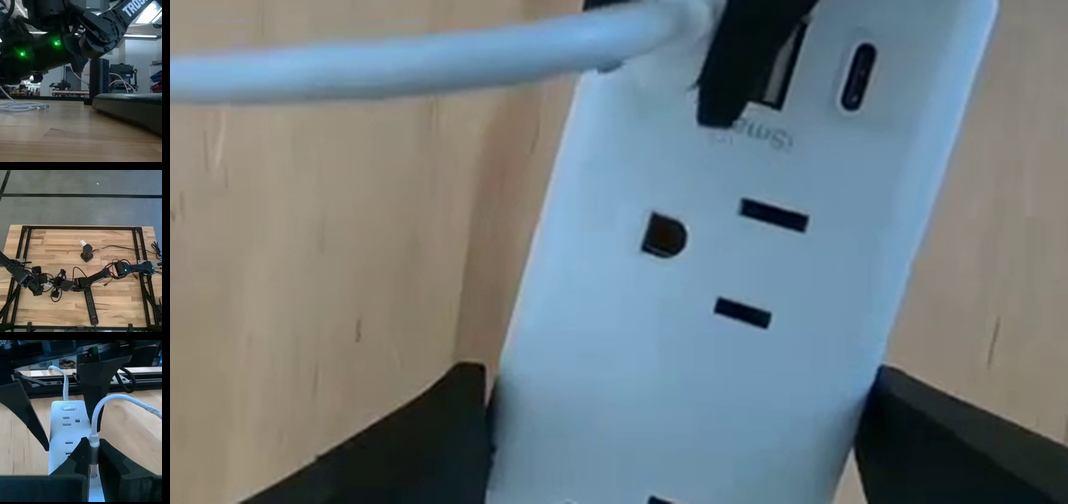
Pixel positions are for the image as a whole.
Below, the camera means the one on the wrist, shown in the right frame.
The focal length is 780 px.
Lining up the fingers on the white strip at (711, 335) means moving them 0.006 meters to the right and 0.015 meters up.
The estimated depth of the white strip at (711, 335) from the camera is 0.098 meters.
